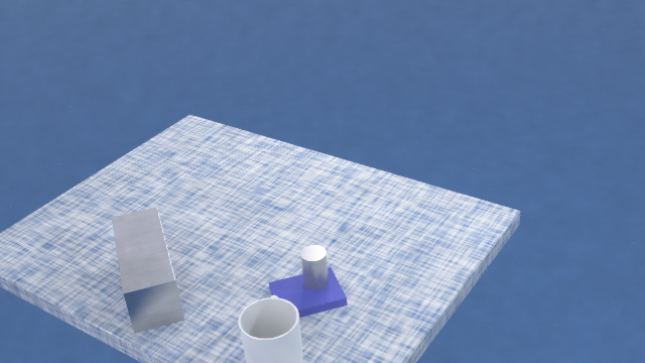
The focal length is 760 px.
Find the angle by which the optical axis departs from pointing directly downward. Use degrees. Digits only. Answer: 57
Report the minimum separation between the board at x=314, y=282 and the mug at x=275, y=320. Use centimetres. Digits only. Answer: 3
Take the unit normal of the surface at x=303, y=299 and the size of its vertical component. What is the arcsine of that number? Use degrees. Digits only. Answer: 90
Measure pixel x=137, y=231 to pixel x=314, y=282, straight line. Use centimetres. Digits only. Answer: 27
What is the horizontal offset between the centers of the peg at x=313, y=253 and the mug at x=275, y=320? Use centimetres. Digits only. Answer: 16
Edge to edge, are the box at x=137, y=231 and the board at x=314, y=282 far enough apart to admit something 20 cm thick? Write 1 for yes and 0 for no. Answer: 0
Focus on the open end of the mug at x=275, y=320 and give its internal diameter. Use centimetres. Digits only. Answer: 7
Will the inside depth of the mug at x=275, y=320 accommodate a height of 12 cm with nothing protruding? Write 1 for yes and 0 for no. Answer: 0
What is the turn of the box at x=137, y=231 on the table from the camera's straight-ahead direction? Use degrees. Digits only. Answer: 15
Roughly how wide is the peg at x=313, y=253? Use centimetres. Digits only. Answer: 4
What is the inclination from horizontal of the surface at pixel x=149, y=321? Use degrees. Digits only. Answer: 90
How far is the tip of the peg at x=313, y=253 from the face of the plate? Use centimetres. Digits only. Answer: 5
